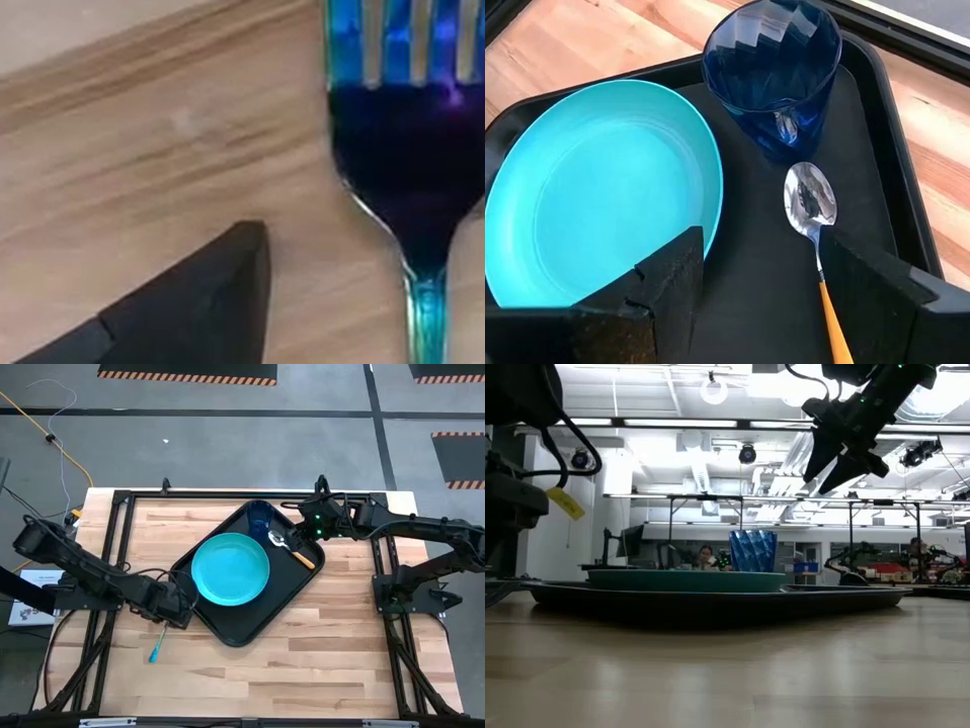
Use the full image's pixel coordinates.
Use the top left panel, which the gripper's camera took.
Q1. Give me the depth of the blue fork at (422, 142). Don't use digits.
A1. Nine centimetres

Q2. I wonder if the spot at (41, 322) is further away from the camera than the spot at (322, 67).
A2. Yes

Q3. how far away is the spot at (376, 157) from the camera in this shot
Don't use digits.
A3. Nine centimetres

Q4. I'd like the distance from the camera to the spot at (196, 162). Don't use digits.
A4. Ten centimetres

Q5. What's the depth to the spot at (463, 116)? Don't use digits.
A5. Nine centimetres

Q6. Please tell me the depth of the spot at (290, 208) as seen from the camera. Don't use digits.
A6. Ten centimetres

